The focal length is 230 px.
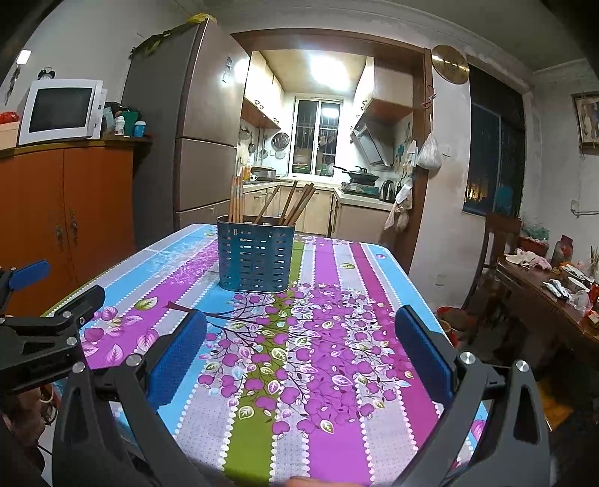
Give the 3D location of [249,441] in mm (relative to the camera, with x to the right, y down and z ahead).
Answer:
(-54, 199, 169)

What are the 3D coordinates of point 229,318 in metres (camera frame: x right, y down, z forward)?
(-0.121, 0.121, 0.364)

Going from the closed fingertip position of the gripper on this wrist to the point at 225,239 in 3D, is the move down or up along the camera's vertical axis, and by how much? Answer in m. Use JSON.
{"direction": "up", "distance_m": 0.051}

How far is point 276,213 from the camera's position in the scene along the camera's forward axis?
3.196m

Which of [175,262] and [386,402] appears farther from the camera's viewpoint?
[175,262]

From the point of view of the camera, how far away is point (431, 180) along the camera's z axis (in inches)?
54.57

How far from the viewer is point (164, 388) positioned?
6.4 cm

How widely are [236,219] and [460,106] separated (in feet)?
5.983

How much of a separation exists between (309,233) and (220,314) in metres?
3.141

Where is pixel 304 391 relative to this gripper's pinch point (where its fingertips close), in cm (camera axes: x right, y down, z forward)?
(0.3, 14.1, 11.5)

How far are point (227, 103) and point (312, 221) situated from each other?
7.912 ft

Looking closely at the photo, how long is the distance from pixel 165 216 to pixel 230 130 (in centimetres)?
66.8

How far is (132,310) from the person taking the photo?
1.072 ft

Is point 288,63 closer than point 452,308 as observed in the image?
No

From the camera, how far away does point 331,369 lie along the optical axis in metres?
0.282

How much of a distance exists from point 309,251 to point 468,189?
1.525 meters

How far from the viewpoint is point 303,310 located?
1.368 ft

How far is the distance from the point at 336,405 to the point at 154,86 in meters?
1.451

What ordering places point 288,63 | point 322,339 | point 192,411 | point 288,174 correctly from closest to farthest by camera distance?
point 192,411 < point 322,339 < point 288,63 < point 288,174

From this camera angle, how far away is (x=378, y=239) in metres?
1.859

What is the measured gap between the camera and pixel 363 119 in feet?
6.991

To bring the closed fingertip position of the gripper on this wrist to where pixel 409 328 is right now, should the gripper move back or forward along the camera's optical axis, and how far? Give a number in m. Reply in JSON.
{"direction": "back", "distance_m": 0.036}

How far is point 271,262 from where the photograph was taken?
436 millimetres

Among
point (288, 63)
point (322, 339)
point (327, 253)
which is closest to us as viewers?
point (322, 339)

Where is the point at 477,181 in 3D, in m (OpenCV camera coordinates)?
(1.417, -0.532, 1.384)

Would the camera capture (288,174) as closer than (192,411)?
No

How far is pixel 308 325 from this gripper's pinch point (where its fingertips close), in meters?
0.265
